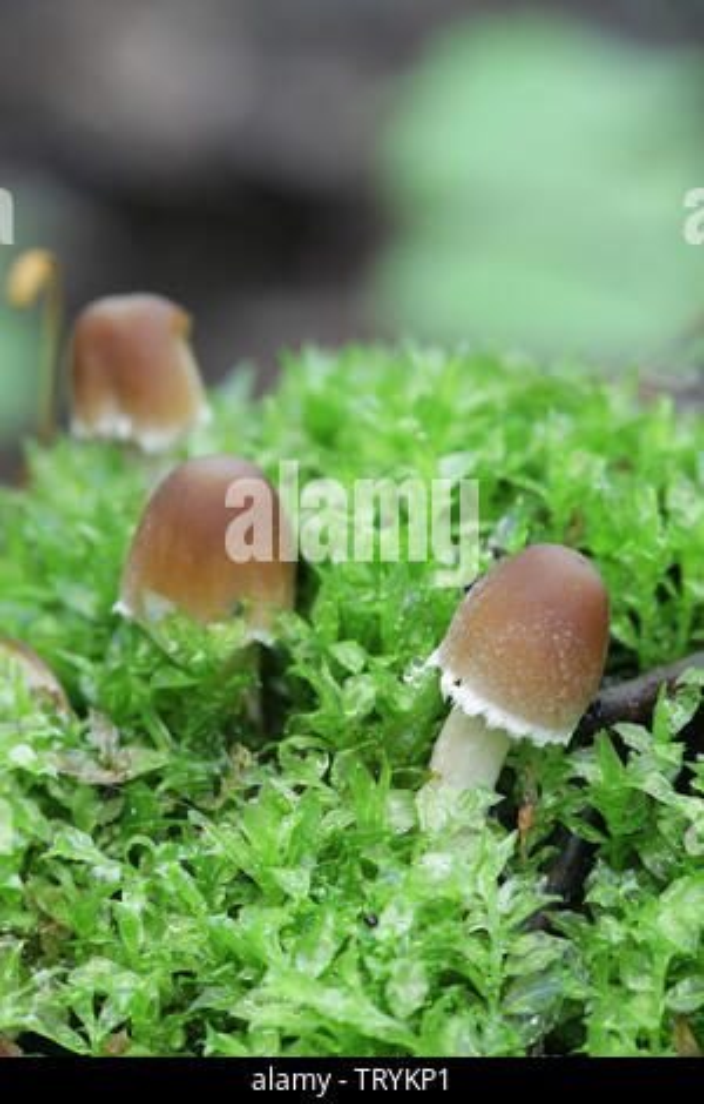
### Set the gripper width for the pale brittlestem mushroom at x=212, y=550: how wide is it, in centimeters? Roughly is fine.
2

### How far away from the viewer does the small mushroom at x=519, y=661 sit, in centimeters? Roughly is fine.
18

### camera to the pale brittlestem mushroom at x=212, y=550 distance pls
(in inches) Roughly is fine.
8

